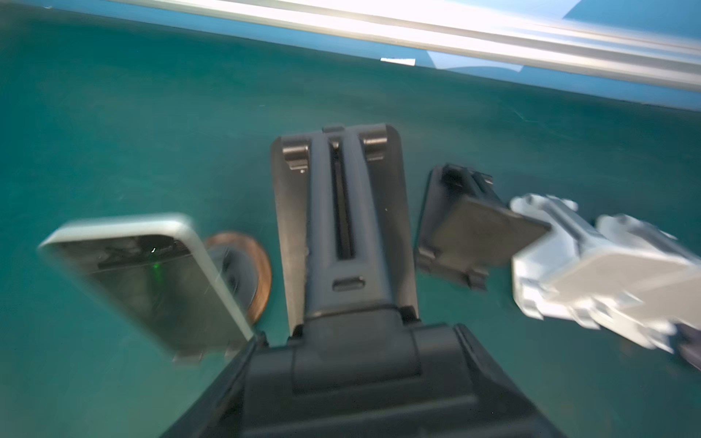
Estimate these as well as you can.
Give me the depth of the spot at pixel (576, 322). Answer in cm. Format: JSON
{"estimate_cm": 24.6}

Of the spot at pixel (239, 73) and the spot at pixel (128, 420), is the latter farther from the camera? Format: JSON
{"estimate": false}

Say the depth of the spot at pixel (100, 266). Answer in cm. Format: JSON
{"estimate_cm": 13.5}

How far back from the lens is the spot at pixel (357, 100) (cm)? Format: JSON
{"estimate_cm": 31.9}

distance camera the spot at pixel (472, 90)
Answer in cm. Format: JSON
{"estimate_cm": 32.9}

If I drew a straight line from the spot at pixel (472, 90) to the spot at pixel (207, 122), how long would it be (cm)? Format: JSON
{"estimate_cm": 34.5}

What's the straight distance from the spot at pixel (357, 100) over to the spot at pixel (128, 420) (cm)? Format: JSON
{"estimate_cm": 37.9}

